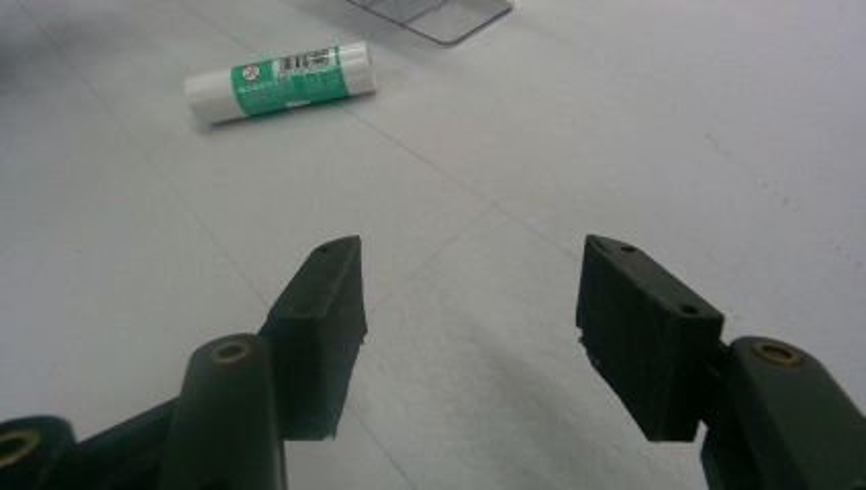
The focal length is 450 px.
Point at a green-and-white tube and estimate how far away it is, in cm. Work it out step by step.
Pixel: (272, 86)
Opposite edges: (187, 102), (372, 65)
Span in the image = √((372 − 187)² + (102 − 65)²) = 189 px
Actual span ≈ 9.7 cm
Depth = focal length × actual span ÷ span in the image = 450 × 9.7 ÷ 189 = 23.1 cm
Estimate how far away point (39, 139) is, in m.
0.259
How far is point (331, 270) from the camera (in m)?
0.086
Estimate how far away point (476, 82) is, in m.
0.234
